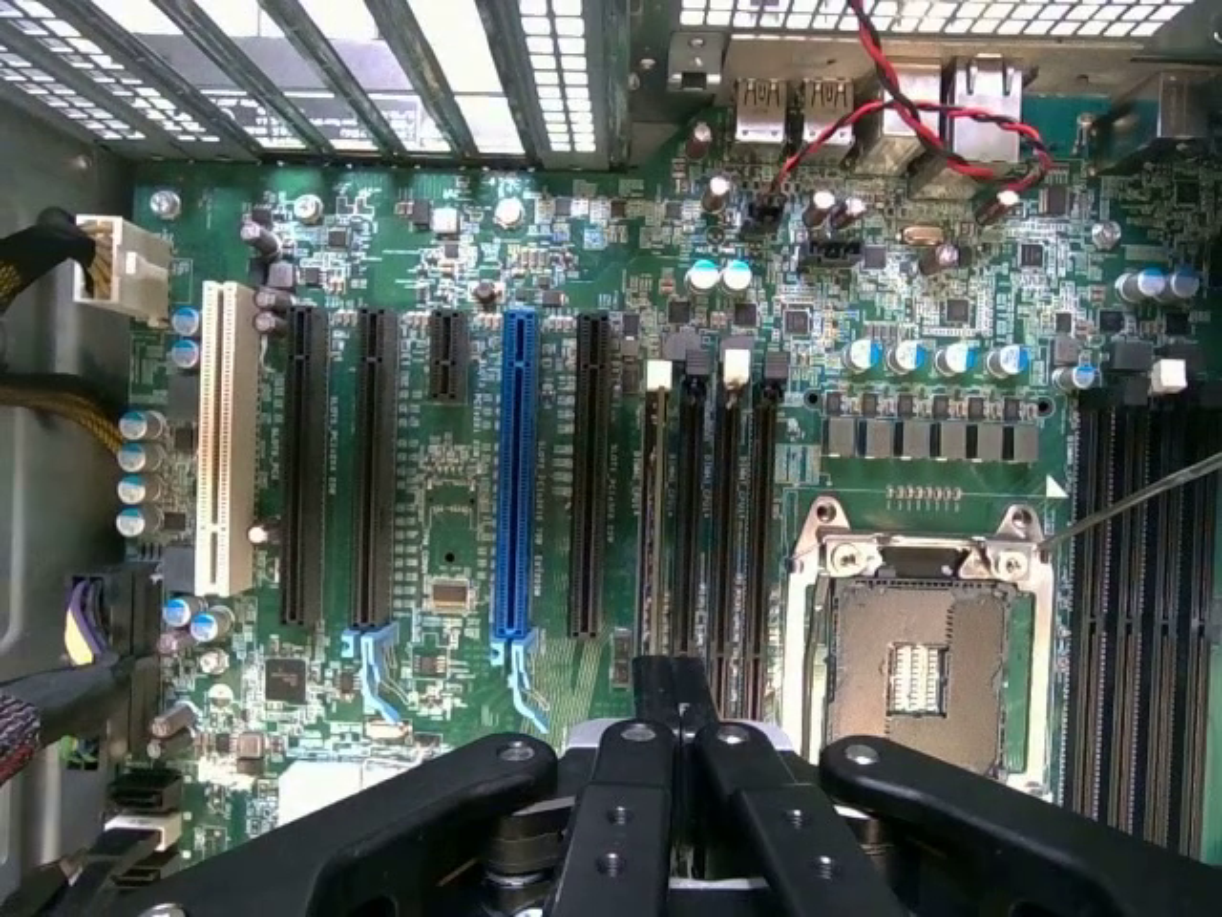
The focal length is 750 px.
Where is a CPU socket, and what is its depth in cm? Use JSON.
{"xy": [915, 661], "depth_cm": 21.5}
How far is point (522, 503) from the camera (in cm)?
20.7
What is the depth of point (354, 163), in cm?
21.6
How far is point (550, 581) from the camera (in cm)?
21.7
